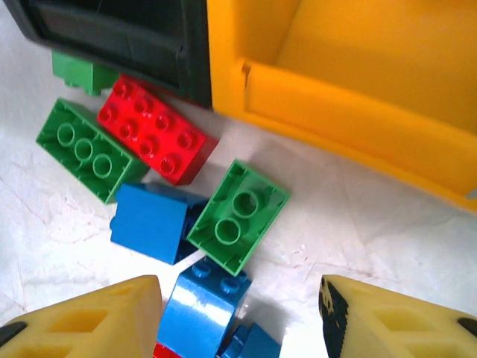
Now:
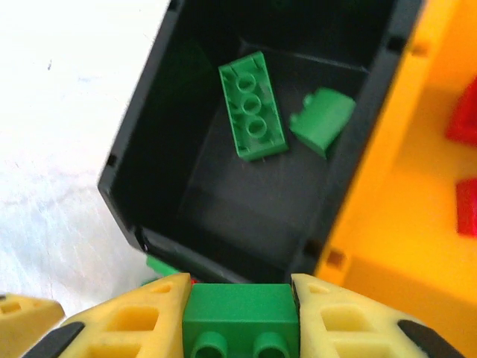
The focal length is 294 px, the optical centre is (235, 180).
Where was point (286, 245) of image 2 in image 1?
hidden
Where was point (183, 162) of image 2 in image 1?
out of view
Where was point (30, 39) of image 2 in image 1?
out of view
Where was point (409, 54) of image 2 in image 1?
out of view
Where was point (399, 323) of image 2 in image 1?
on the gripper
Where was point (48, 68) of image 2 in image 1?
out of view
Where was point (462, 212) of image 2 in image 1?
out of view
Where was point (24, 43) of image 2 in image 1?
out of view
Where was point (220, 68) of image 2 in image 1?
out of view
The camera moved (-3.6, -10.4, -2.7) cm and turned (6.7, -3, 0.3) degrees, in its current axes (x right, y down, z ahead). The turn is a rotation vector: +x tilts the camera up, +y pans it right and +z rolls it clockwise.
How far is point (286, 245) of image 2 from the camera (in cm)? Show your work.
Match in image 1: hidden, so can't triangulate
Depth by eye ≈ 19.7 cm
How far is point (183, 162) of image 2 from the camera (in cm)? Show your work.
Match in image 1: out of view, so can't triangulate
Depth by eye ≈ 21.0 cm
